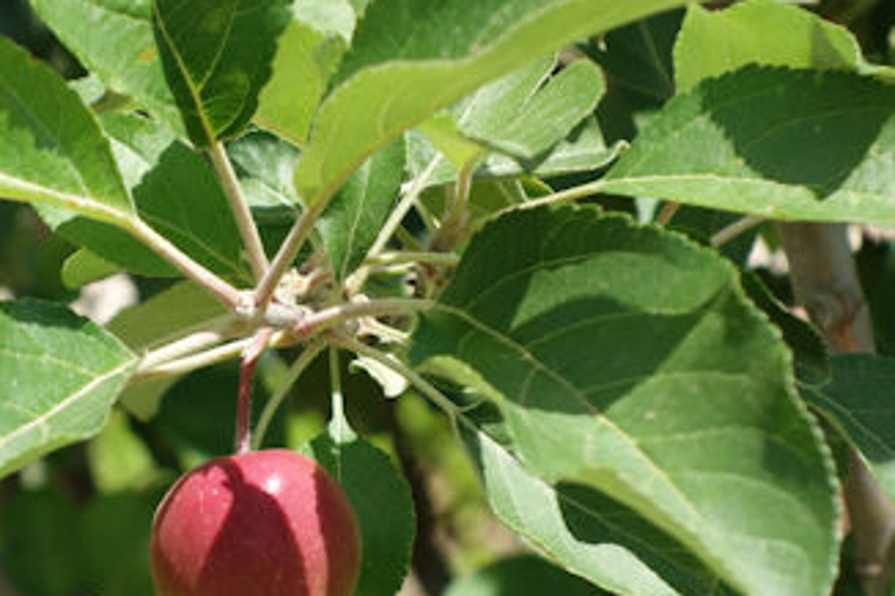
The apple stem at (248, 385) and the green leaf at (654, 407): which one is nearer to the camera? The green leaf.
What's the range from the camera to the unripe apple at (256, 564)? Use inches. 17.1 in.
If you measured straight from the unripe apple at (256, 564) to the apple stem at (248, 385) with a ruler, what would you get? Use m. 0.037 m.
